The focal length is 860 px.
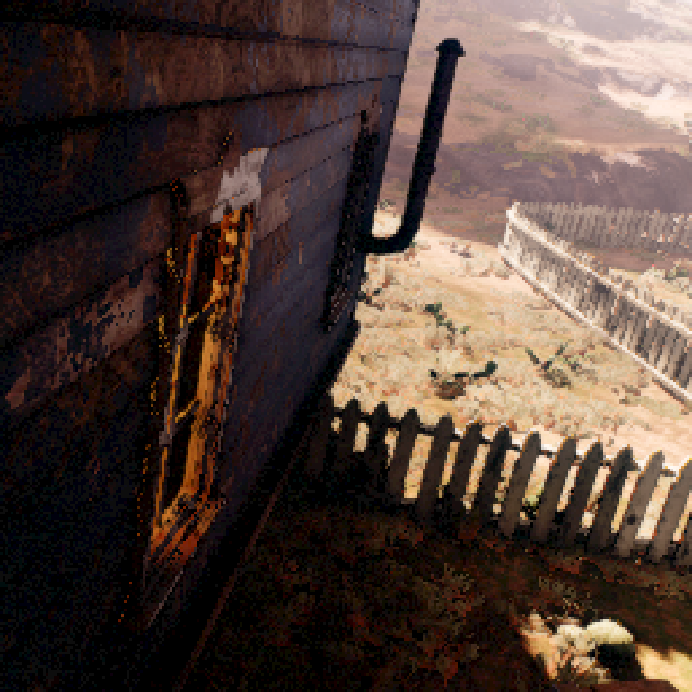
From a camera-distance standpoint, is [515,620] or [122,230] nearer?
[122,230]

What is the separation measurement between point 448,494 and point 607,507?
4.31ft

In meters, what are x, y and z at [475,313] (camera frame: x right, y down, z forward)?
(1.95, -0.52, 14.71)

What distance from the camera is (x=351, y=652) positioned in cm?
596

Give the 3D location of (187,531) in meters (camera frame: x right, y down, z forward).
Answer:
(-0.69, 0.78, 3.56)

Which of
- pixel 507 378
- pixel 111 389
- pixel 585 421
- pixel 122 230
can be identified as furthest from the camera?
pixel 507 378

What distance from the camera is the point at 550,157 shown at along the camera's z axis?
2562 centimetres

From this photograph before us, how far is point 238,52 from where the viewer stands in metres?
2.86

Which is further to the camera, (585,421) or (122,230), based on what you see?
(585,421)

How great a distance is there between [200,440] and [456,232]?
17.9 meters

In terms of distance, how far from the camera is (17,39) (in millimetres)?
1459

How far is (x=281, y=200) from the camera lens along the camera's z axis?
4147 millimetres

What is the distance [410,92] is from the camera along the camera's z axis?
29663 millimetres

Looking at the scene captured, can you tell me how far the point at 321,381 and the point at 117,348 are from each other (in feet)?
17.4

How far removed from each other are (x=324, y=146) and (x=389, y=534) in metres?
3.66

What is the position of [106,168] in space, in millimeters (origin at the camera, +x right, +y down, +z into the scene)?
(-572, -420, 1966)

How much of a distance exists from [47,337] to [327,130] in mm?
3423

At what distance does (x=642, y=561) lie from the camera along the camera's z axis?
8133mm

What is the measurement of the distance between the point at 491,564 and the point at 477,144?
2091 cm

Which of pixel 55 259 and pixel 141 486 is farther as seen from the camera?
pixel 141 486

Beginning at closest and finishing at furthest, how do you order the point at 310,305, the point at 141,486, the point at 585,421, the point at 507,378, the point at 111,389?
the point at 111,389, the point at 141,486, the point at 310,305, the point at 585,421, the point at 507,378

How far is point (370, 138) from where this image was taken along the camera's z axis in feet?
23.7

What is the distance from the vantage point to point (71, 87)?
1.69 metres
